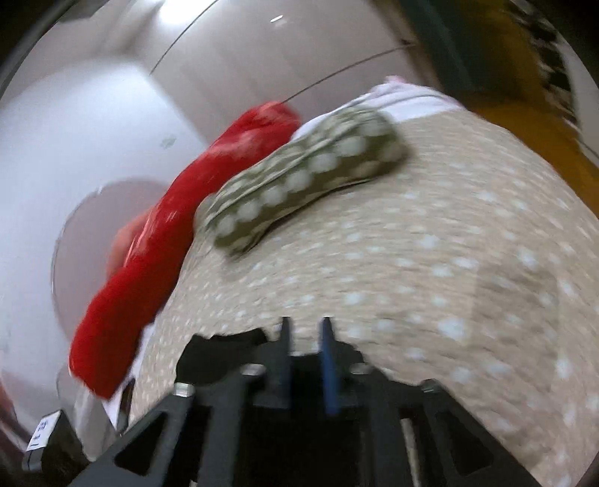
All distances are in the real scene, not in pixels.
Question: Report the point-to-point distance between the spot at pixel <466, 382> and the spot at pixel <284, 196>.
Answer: 0.356 m

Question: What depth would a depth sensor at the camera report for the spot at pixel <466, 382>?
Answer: 0.110 m

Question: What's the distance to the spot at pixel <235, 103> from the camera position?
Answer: 1.765 m

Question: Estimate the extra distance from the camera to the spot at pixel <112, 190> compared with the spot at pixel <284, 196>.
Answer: 0.857 m

